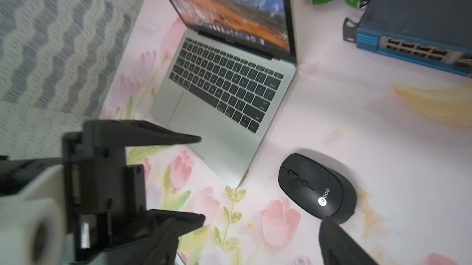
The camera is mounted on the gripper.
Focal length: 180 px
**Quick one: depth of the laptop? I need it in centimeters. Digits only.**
35.0

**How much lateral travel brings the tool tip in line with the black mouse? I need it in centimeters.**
right by 8.4

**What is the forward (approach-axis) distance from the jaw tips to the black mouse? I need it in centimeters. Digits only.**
10.8

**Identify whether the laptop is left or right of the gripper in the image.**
left

